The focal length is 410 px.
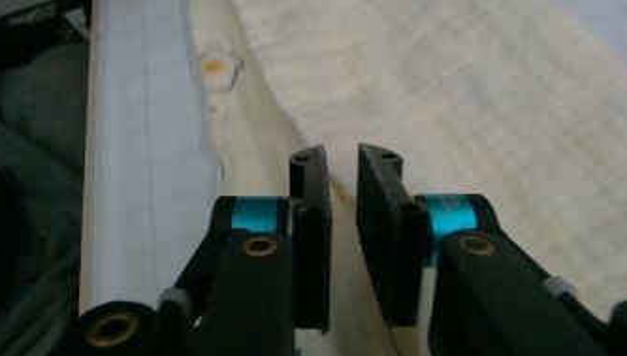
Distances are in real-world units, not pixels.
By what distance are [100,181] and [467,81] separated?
0.529 ft

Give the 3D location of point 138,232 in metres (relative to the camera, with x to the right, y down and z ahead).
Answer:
(-0.069, 0.021, 0.159)

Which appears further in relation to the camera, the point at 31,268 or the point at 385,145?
the point at 31,268

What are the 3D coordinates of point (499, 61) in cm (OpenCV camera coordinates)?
(7.7, -4.8, 17.0)

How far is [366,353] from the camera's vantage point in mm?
124

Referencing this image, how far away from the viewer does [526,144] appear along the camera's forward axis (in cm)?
15.0

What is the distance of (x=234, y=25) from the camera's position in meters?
0.210

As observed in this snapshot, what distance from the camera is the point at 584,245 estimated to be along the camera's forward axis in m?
0.130

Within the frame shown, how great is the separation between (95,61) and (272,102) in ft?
0.367

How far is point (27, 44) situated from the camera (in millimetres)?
354

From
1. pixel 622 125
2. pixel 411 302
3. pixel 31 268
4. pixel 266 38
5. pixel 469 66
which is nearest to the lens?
pixel 411 302

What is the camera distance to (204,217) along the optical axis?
6.19 inches

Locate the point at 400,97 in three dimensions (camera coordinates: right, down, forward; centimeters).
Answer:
(3.6, -3.4, 17.0)

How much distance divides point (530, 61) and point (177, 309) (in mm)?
167

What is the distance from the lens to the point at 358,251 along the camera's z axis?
13.0 cm

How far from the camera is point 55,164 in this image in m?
0.303

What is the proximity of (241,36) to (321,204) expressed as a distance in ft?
0.504

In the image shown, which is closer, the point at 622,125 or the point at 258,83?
the point at 622,125

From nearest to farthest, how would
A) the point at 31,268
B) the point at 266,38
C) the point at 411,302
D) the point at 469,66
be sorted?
the point at 411,302
the point at 469,66
the point at 266,38
the point at 31,268

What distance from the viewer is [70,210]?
0.968ft

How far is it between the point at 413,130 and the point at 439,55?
0.041 m

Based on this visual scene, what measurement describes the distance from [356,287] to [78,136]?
28.5cm

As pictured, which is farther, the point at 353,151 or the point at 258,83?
the point at 258,83
